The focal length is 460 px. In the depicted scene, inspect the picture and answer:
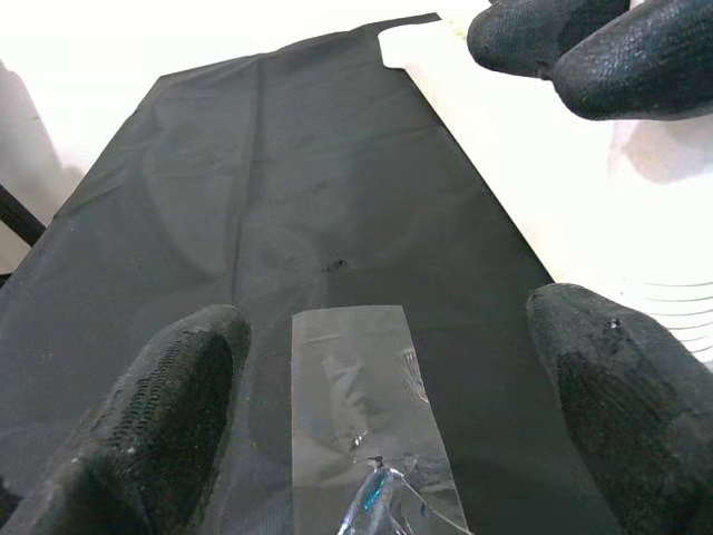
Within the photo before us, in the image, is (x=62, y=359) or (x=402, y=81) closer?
(x=62, y=359)

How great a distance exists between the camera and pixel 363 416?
197 mm

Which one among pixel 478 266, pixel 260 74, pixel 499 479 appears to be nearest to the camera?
pixel 499 479

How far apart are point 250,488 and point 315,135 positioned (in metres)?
0.318

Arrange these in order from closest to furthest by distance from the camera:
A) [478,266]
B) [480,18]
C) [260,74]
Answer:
[480,18], [478,266], [260,74]

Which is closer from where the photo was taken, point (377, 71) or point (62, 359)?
point (62, 359)

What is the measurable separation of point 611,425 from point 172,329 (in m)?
0.077

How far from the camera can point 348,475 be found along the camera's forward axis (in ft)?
0.587

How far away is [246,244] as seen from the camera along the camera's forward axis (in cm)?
30.6

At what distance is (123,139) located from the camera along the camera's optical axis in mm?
497

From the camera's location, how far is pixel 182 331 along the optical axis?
0.081 meters

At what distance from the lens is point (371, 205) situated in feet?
1.033

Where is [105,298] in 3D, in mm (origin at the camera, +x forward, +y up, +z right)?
(289, -17, -162)

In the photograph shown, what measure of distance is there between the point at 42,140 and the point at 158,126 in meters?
0.409

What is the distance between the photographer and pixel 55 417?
0.227 meters

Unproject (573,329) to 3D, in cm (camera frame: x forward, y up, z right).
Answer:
(8.2, -1.0, 4.0)

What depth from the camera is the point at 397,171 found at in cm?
34.3

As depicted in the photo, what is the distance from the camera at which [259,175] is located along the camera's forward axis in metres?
0.379

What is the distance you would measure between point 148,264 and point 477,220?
0.221 meters

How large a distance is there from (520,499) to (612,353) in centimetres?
11.6

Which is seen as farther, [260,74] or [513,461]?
[260,74]

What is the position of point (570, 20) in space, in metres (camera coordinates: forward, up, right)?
(0.111, 0.063, 0.054)

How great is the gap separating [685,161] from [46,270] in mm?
374
